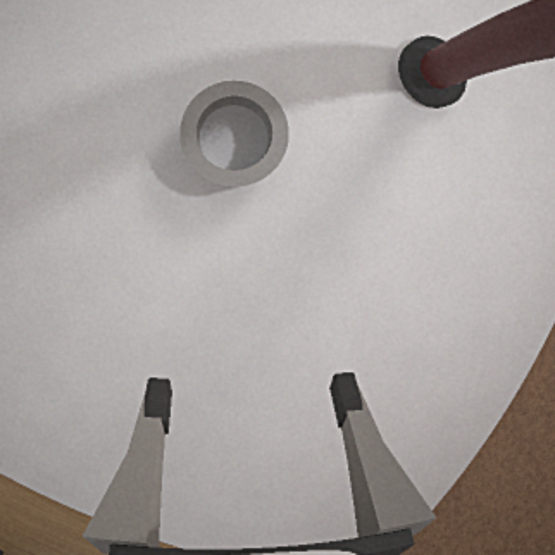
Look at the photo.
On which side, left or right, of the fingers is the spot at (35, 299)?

Left.

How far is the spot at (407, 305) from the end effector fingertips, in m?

0.387 metres.

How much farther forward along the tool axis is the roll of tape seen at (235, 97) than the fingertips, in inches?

12.4 inches.

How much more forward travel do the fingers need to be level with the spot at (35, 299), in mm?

264 millimetres.

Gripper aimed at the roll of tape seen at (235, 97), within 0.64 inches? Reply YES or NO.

NO.

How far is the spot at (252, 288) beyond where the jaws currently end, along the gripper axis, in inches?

10.4 inches.

